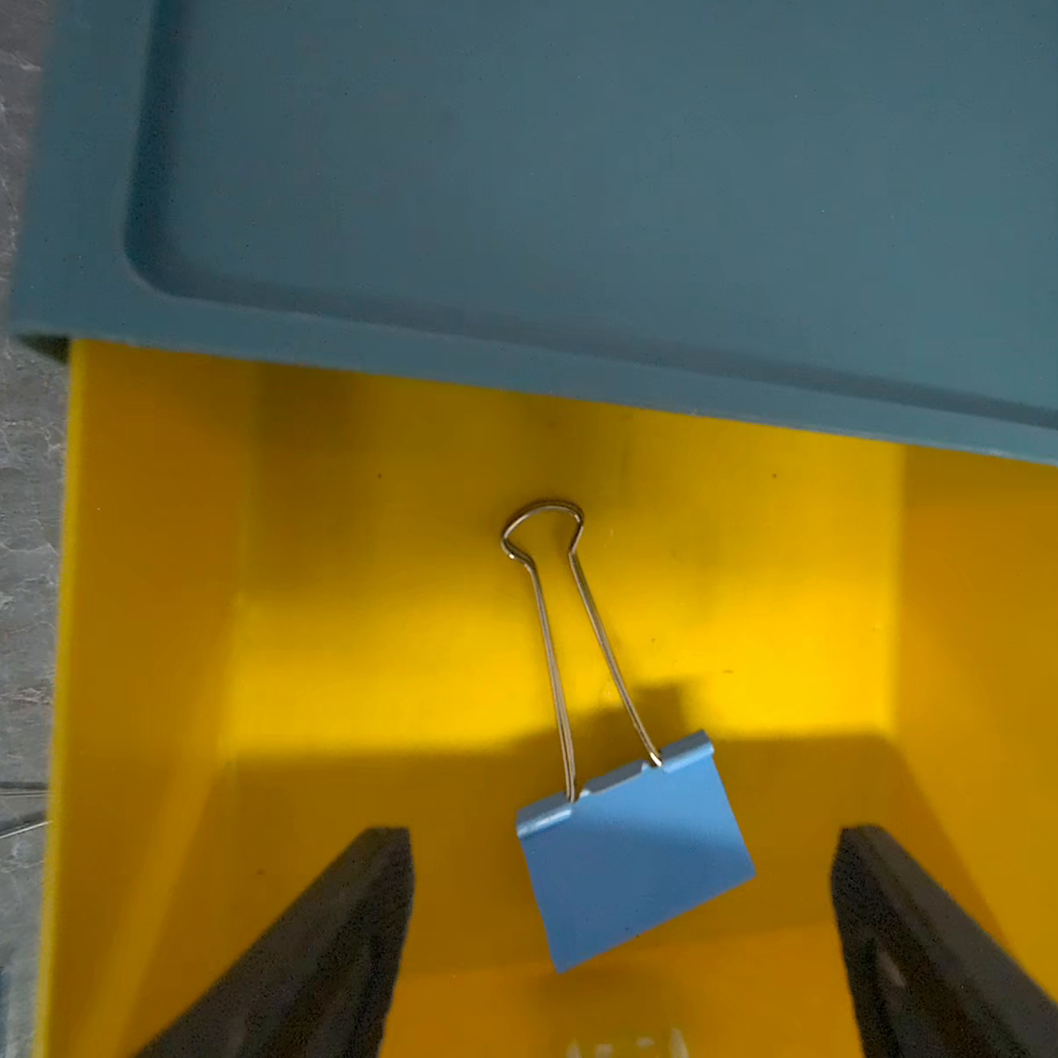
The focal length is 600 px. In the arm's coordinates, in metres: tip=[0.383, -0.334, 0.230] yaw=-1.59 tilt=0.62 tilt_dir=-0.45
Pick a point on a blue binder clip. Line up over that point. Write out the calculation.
Blue binder clip: at (638, 871)
Spot straight below the gripper: (551, 761)
Gap right in the picture: about 0.018 m
Gap up in the picture: about -0.023 m
Picture right, in the arm's axes = (cos(yaw), sin(yaw)) = (cos(-1.59), sin(-1.59)) = (-0.019, -1.000)
Picture up, in the arm's axes = (-sin(yaw), cos(yaw)) = (1.000, -0.019)
Move = gap right * picture right + gap up * picture up = 0.018 * (-0.019, -1.000) + (-0.023) * (1.000, -0.019) = (-0.023, -0.018) m
Goal = tip + move = (0.383, -0.334) + (-0.023, -0.018) = (0.360, -0.352) m
Length of the move = sqrt((-0.023)^2 + (-0.018)^2) = 0.029 m
Lined up already (within 0.02 m)? 0.029 >= 0.02, so no
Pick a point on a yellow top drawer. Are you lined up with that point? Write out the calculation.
Yellow top drawer: at (143, 642)
Spot straight below the gripper: (551, 761)
Gap right in the picture: about -0.075 m
Gap up in the picture: about 0.033 m
Picture right, in the arm's axes = (cos(yaw), sin(yaw)) = (cos(-1.59), sin(-1.59)) = (-0.019, -1.000)
Picture up, in the arm's axes = (-sin(yaw), cos(yaw)) = (1.000, -0.019)
Move = gap right * picture right + gap up * picture up = -0.075 * (-0.019, -1.000) + 0.033 * (1.000, -0.019) = (0.034, 0.074) m
Goal = tip + move = (0.383, -0.334) + (0.034, 0.074) = (0.417, -0.260) m
Length of the move = sqrt(0.034^2 + 0.074^2) = 0.081 m
Lined up (within 0.02 m)? 0.081 >= 0.02, so no
